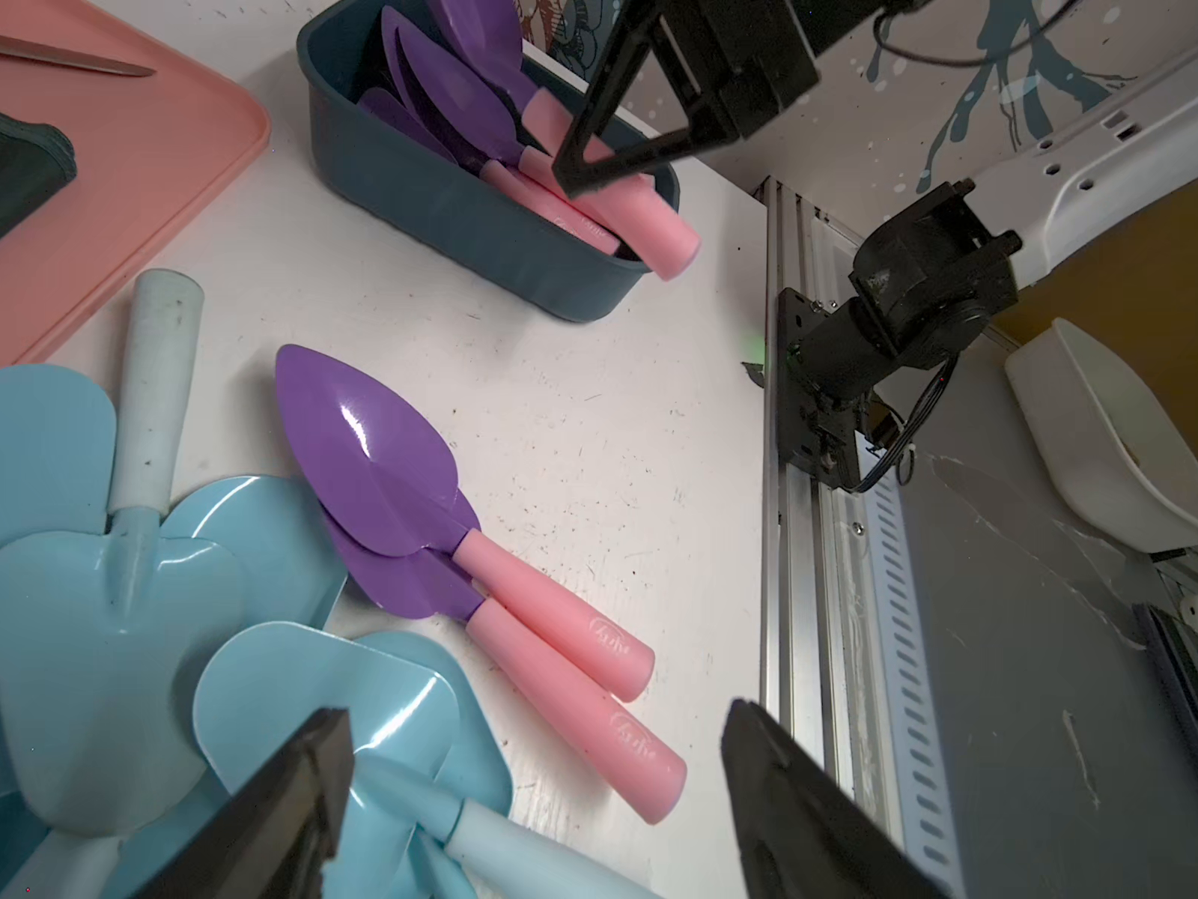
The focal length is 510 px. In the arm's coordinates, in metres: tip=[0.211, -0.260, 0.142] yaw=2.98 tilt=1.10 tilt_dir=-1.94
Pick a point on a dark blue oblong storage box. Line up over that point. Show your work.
Dark blue oblong storage box: pixel (376, 166)
Going straight down, the gripper lands at: (419, 762)
Gap right in the image ≈ -0.067 m
Gap up in the image ≈ 0.270 m
Image right, in the arm's axes = (cos(yaw), sin(yaw)) = (cos(2.98), sin(2.98)) = (-0.987, 0.161)
Image up, in the arm's axes = (-sin(yaw), cos(yaw)) = (-0.161, -0.987)
Move = gap right × image right + gap up × image up = -0.067 × (-0.987, 0.161) + 0.270 × (-0.161, -0.987) = (0.023, -0.277) m
Goal = tip + move = (0.211, -0.260) + (0.023, -0.277) = (0.234, -0.537) m
Length of the move = √(0.023² + (-0.277)²) = 0.278 m
Lined up already (within 0.02 m)? 0.278 ≥ 0.02, so no
